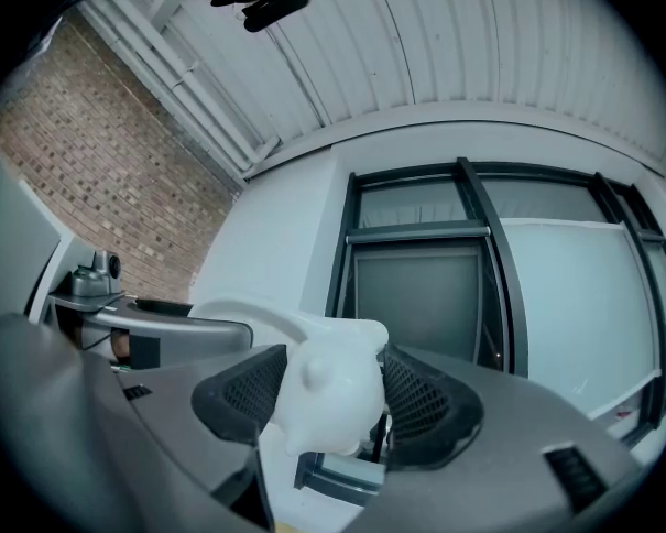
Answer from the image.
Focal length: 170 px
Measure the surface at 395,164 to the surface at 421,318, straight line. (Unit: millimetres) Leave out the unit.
1165

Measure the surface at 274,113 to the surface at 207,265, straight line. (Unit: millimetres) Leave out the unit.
1481

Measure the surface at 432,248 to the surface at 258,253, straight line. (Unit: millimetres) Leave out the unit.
1018

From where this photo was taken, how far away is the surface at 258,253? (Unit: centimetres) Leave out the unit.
92.4

